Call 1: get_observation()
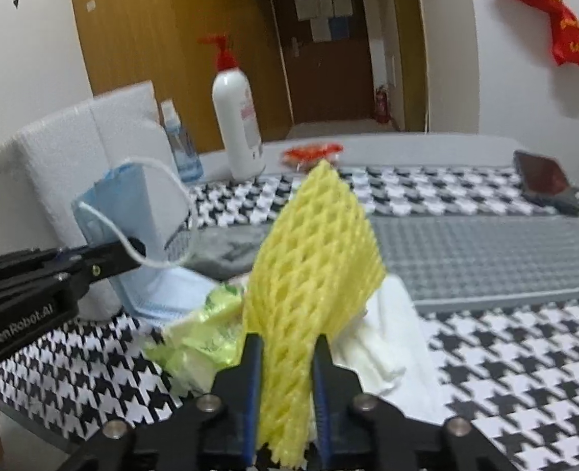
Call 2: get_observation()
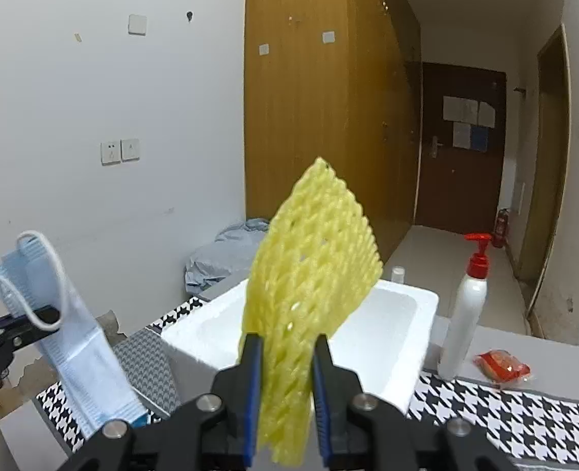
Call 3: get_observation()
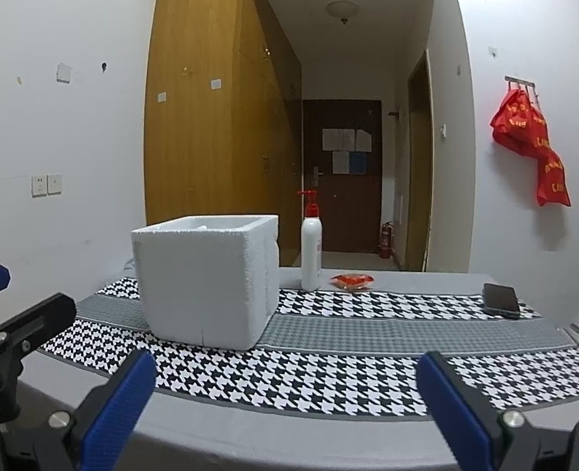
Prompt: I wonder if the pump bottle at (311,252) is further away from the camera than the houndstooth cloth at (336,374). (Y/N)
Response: Y

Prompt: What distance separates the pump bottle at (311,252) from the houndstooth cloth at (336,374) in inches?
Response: ~11.8 inches

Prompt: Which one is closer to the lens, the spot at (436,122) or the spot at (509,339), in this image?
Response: the spot at (509,339)

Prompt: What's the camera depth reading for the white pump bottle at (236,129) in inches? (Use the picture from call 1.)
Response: ~14.7 inches

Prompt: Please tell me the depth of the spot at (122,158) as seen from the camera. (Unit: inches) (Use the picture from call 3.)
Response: ~60.7 inches

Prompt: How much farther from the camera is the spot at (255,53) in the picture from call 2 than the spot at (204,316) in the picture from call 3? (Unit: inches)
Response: 42.2 inches

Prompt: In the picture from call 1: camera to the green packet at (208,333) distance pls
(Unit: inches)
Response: ~5.5 inches

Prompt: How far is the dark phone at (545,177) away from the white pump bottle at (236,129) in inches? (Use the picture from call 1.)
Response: ~15.7 inches

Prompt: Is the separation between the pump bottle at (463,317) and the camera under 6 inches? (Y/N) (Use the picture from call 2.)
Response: N

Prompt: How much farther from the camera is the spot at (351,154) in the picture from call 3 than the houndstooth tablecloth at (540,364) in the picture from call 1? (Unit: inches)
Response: 151.0 inches

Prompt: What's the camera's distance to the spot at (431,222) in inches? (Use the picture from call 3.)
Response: ~85.0 inches

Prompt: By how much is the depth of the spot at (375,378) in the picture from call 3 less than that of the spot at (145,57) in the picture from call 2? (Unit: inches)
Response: 26.8 inches

